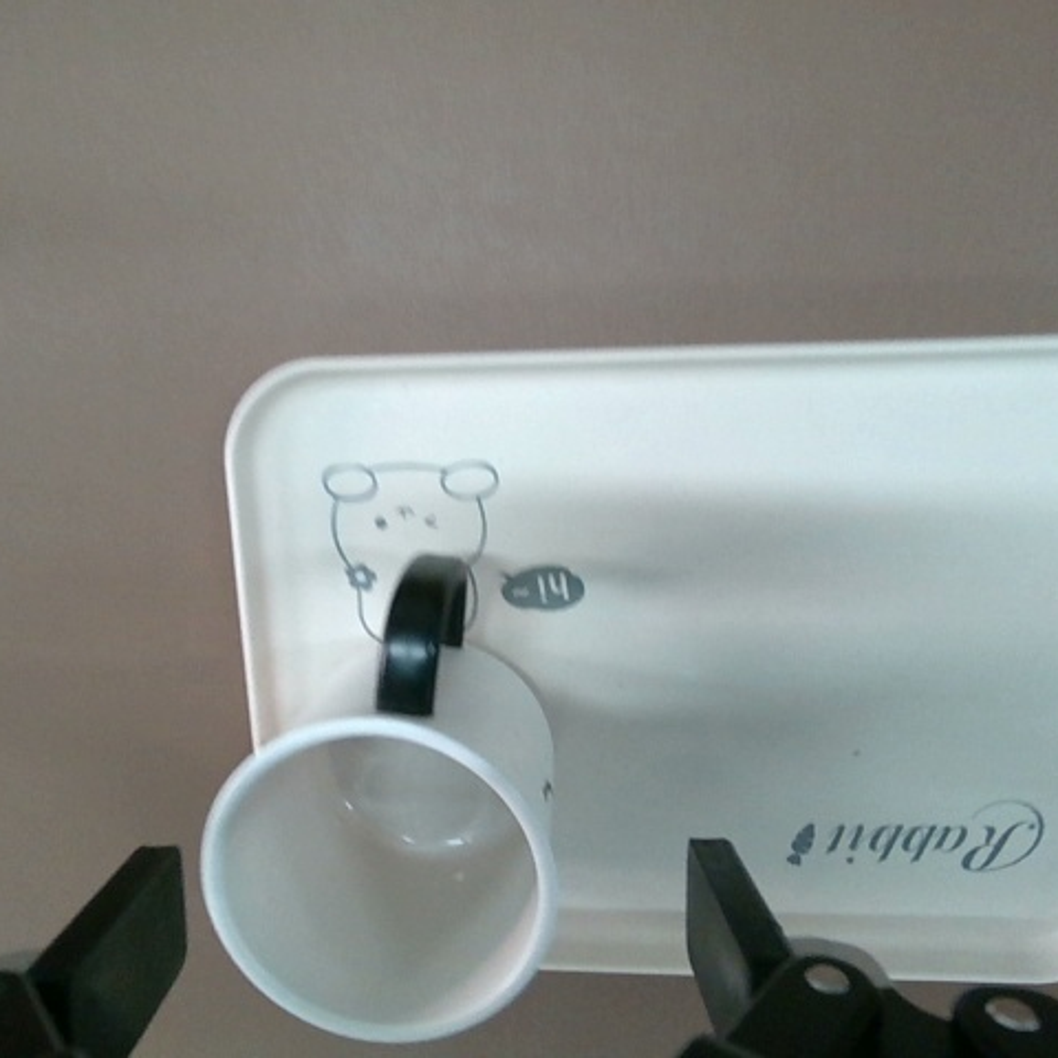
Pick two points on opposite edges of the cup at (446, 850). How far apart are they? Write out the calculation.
True span ≈ 8.9 cm
Opposite edges: (302, 725), (549, 938)
Apparent span = √((549 - 302)² + (938 - 725)²) = 326 px
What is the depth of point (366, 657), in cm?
30.0
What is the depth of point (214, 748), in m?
0.32
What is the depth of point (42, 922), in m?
0.34
